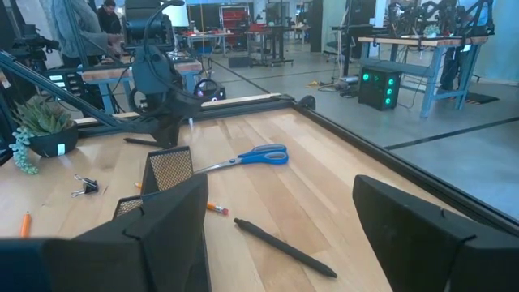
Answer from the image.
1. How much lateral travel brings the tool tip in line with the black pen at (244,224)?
In the left-right direction, the black pen at (244,224) is displaced from the claw by 3.2 cm to the left.
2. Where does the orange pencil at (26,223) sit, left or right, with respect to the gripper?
The orange pencil at (26,223) is positioned to the gripper's left.
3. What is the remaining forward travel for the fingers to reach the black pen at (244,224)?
Along the gripper's pointing direction, the black pen at (244,224) lies ahead of the fingertips by 19.6 cm.
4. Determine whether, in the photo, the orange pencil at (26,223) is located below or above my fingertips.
The orange pencil at (26,223) appears below the fingertips in the photo.
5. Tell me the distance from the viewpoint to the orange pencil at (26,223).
The orange pencil at (26,223) sits 37.3 cm from the camera.
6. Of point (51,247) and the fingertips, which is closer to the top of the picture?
The fingertips are nearer the top of the picture than point (51,247).
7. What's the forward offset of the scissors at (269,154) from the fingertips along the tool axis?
Projected onto the approach axis, the distance from the fingertips to the scissors at (269,154) comes to 38.5 cm.
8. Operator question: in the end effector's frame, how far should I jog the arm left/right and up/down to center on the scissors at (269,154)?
To line the gripper up with the scissors at (269,154) in its own frame, it should move 0.7 cm to the right and 14.5 cm down.
